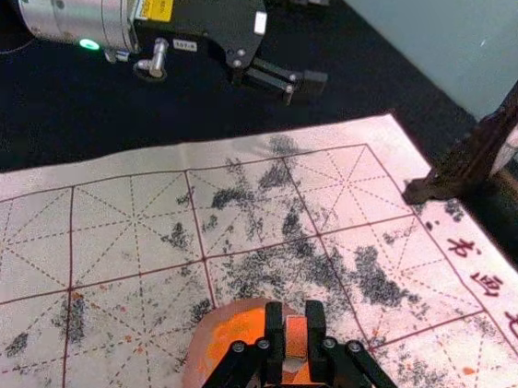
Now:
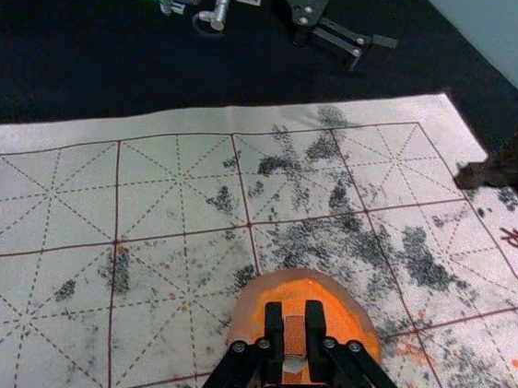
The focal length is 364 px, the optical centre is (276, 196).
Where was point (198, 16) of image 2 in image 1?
[137, 65]
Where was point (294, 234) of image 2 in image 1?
[249, 264]
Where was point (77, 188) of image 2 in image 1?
[30, 238]
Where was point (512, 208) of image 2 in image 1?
[458, 219]
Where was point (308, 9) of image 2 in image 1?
[241, 52]
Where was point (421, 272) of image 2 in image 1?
[374, 290]
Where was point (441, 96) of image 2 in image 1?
[386, 116]
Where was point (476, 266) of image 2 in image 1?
[426, 279]
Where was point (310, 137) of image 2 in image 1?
[262, 167]
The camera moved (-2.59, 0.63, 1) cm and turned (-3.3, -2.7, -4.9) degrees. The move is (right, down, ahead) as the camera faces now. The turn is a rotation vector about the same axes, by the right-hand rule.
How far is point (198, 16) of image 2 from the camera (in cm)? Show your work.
Match in image 1: (137, 65)
Lens distortion: small
Corrected for the turn = (137, 65) rotated by (3.3, 2.7, 4.9) degrees = (166, 32)
Shift in x = 166 - 198 = -32 px
Pixels from centre = 166 - 276 = -110 px
Depth = (focal length * move right - pixels from centre * move ahead) / shift = (364 * (-2.59) - (-110) * 1) / (-32) = (-942.76 - (-110)) / (-32) = -832.76 / (-32) = 26.0 cm
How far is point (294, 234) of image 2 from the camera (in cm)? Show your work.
Match in image 1: (249, 264)
Lens distortion: small
Corrected for the turn = (249, 264) rotated by (3.3, 2.7, 4.9) degrees = (262, 241)
Shift in x = 262 - 294 = -32 px
Pixels from centre = 262 - 276 = -14 px
Depth = (focal length * move right - pixels from centre * move ahead) / shift = (364 * (-2.59) - (-14) * 1) / (-32) = (-942.76 - (-14)) / (-32) = -928.76 / (-32) = 29.0 cm
